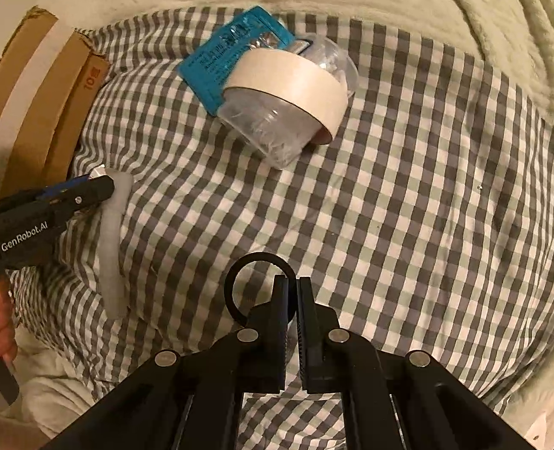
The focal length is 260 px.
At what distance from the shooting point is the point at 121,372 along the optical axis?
0.666 feet

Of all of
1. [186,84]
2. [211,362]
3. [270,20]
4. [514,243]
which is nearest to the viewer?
[211,362]

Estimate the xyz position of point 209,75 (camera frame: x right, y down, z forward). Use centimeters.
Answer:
(-5.8, -12.4, 18.9)

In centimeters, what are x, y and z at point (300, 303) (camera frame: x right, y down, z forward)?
(0.9, 3.1, 10.0)

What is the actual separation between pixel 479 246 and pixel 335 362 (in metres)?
0.15

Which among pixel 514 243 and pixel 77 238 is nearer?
pixel 514 243

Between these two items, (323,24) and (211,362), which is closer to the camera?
(211,362)

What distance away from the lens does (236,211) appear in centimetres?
18.9

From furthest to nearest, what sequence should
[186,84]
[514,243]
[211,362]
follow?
[186,84]
[514,243]
[211,362]

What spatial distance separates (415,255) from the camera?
161 millimetres

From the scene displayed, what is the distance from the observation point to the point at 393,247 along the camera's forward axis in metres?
0.17

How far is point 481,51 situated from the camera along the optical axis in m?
0.13

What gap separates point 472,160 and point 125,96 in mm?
319

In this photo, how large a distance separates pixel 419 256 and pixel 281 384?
137mm

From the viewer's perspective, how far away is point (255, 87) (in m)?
0.13

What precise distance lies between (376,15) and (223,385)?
23.2cm

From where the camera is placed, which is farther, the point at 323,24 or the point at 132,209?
the point at 132,209

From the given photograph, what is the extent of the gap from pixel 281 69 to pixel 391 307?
0.16 metres

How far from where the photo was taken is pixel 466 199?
153 millimetres

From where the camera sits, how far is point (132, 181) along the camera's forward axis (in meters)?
0.20

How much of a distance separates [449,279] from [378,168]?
0.09m

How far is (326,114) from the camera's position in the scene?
13.7 centimetres

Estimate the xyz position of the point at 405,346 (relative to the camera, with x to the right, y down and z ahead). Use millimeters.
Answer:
(84, 82, 147)
